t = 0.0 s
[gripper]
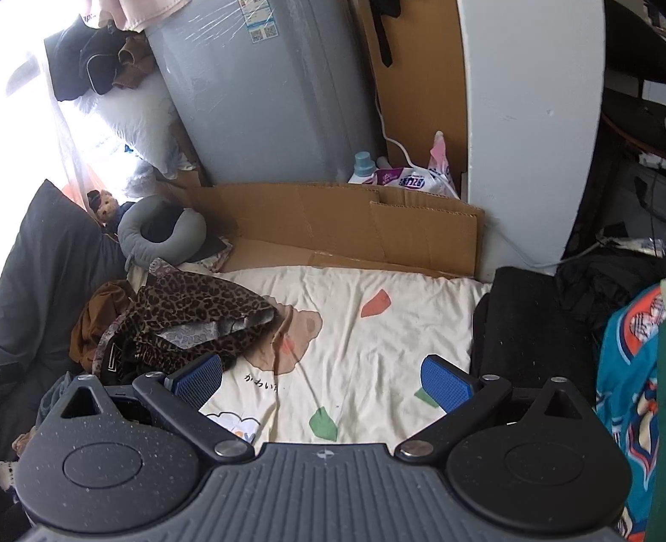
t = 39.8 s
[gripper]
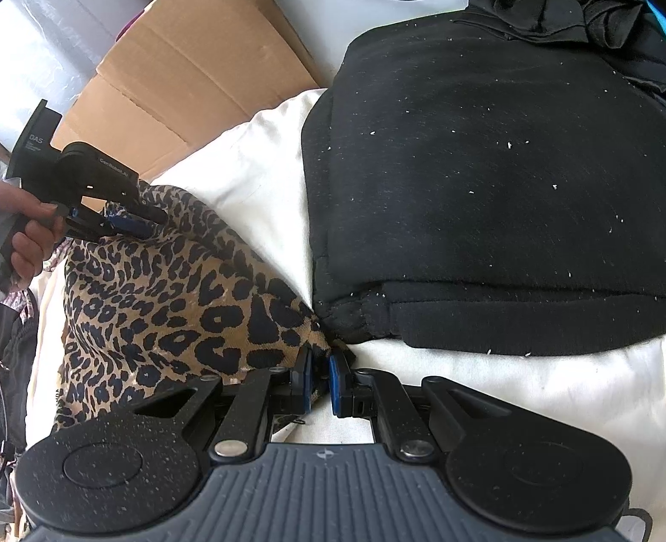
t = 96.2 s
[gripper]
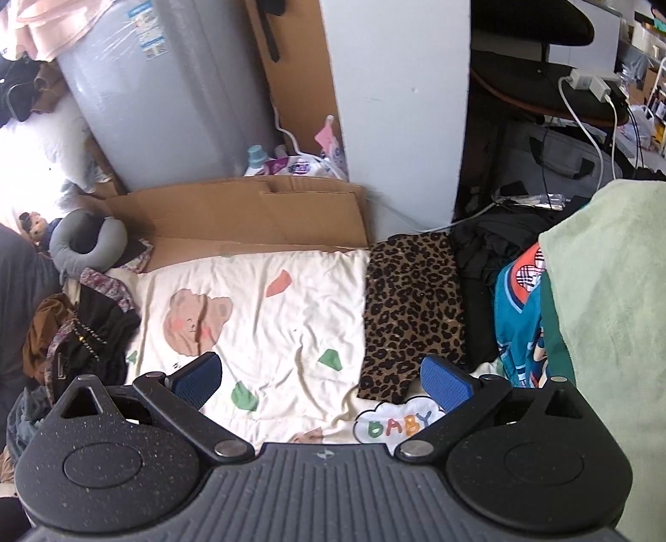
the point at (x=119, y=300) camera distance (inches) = 30.0
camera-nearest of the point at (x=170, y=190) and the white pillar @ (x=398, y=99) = white pillar @ (x=398, y=99)
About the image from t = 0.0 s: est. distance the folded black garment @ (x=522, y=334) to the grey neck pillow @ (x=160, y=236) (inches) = 38.3
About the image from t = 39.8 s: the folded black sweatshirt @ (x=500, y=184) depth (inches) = 4.9
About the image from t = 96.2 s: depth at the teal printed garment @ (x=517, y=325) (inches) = 18.9
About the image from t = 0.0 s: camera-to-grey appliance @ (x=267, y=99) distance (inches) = 24.7
